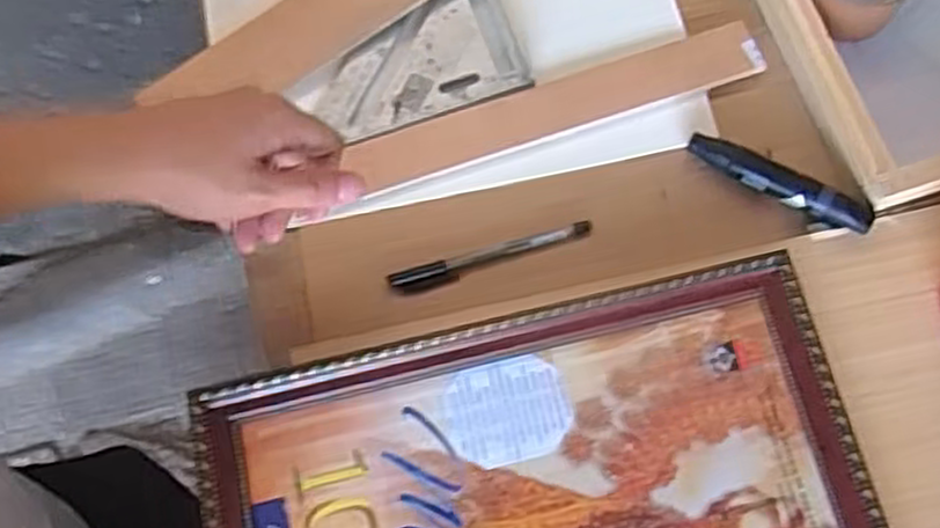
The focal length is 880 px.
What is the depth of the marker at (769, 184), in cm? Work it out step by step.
Edge pixels: (688, 141), (871, 229)
Physical span across the line of sight ≈ 14.0 cm
Apparent span = √((871 − 688)² + (229 − 141)²) = 203 px
Distance from the camera = focal length × physical span ÷ apparent span = 880 × 14.0 ÷ 203 = 60.7 cm
